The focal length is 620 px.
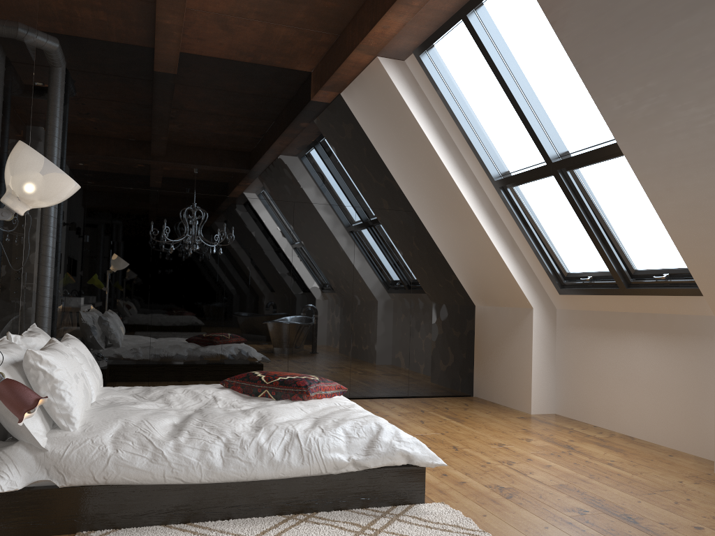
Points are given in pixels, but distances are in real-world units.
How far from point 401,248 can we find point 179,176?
7.84ft

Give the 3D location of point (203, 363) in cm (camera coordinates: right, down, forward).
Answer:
(-148, 92, 595)

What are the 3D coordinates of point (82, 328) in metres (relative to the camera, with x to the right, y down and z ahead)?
(-2.49, 0.55, 5.62)

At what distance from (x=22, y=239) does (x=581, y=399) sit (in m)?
4.83

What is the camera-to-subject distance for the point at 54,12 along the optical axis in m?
5.21

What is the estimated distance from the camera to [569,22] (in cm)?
355

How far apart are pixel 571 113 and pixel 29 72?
3956 millimetres

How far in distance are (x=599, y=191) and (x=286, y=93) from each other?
10.7 ft

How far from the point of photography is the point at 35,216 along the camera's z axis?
553 cm

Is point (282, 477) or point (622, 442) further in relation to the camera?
point (622, 442)

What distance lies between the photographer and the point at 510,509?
313 centimetres

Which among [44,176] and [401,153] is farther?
[401,153]

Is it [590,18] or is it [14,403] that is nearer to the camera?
[14,403]

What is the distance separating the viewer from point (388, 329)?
658 centimetres

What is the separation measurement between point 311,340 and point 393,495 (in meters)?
3.28

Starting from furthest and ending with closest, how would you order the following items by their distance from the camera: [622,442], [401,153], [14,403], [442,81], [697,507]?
[401,153] > [442,81] > [622,442] > [697,507] > [14,403]

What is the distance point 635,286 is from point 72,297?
4.81m

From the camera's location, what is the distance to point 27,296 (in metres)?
5.48

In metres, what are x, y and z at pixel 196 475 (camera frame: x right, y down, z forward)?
(-0.72, 0.93, 2.78)

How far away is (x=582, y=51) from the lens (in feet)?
11.8

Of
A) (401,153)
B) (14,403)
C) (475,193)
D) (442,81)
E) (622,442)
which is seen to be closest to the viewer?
(14,403)

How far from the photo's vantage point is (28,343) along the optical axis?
11.5 ft

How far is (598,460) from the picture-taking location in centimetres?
417
